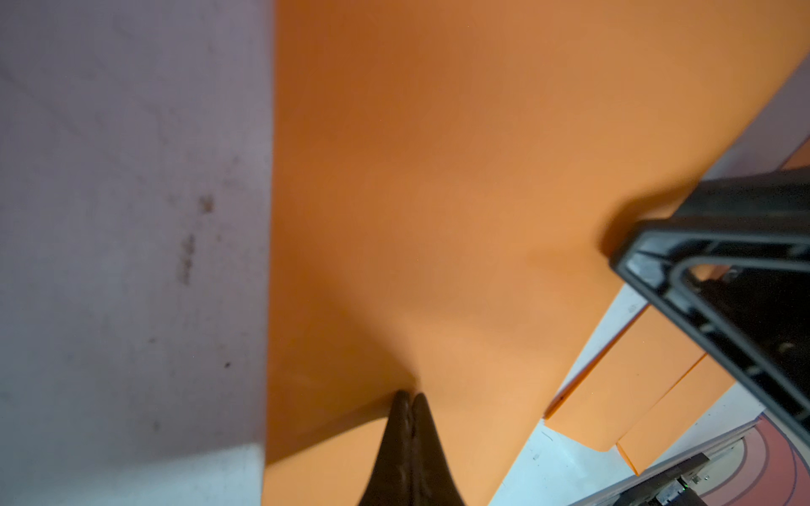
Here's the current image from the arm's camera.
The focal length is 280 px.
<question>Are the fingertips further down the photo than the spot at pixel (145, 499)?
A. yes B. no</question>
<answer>B. no</answer>
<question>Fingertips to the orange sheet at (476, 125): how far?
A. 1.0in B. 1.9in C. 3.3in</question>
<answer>C. 3.3in</answer>
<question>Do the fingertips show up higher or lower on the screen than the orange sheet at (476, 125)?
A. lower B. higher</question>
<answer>A. lower</answer>
